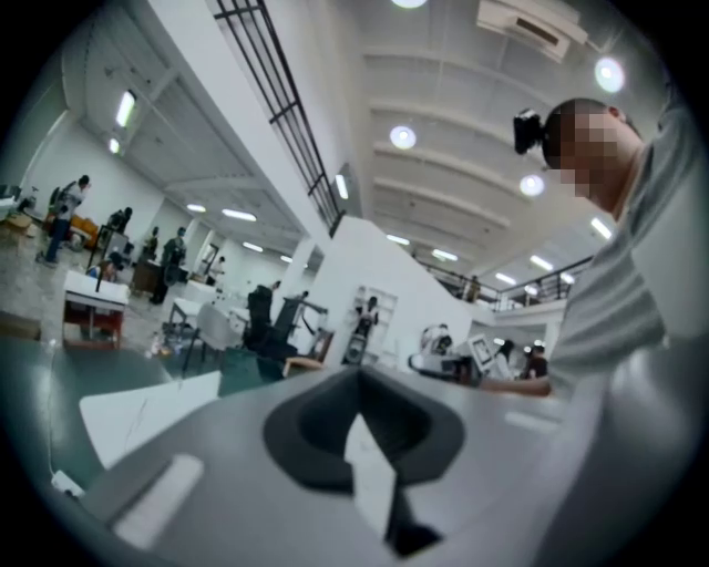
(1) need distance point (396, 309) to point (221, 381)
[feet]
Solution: 11.6
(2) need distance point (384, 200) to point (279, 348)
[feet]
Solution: 21.9
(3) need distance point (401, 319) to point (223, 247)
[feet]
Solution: 24.7
